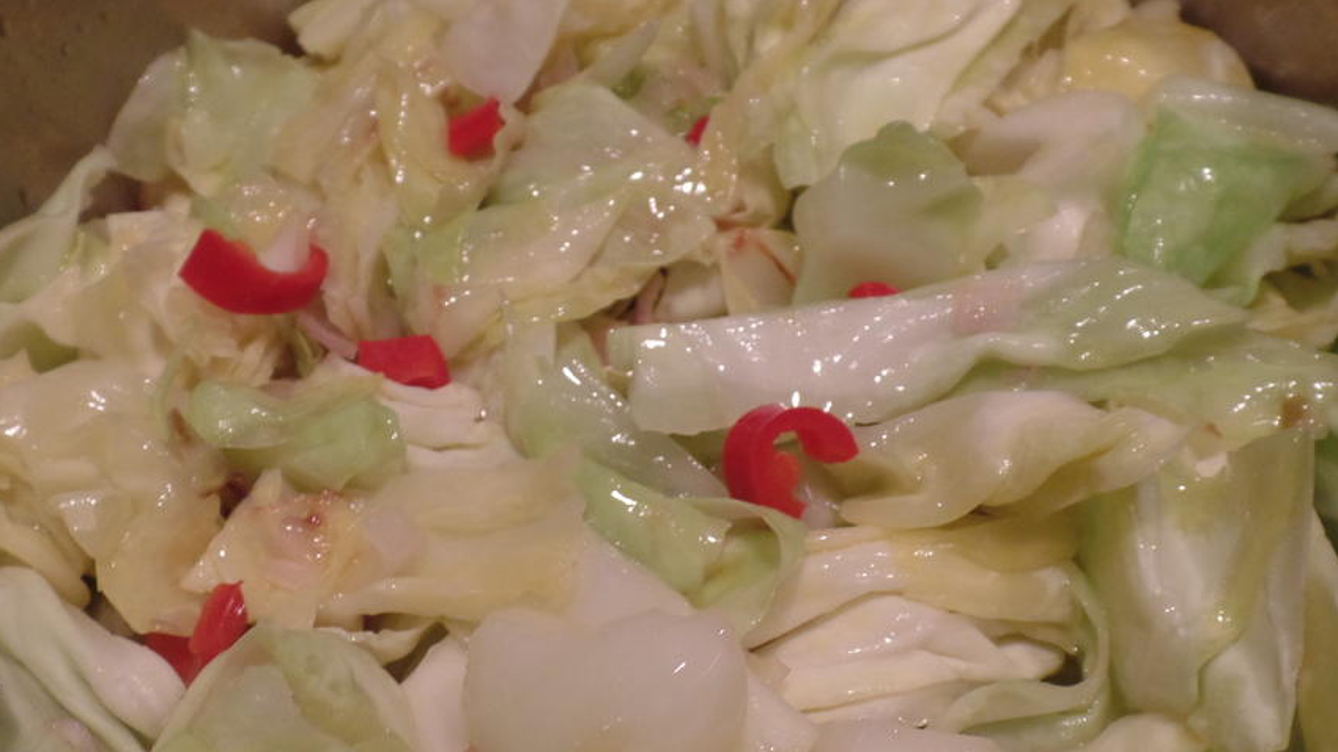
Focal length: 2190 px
Ranking the point at <326, 104> and the chopped cabbage by distance from the camera, which comes out farther?
the point at <326, 104>

So how far away from us is the point at <81, 652> in this picture in cm?
roughly 25.5cm

camera to the red chili slice at <251, 276> distance pls
Measure in cm.
roughly 28.2cm

Where along the depth axis is the point at <307, 535>, counting from the camera in cm?
roughly 26.0cm

I want to know how far the point at <235, 559> is from the camera. Measure in cm.
roughly 25.9cm

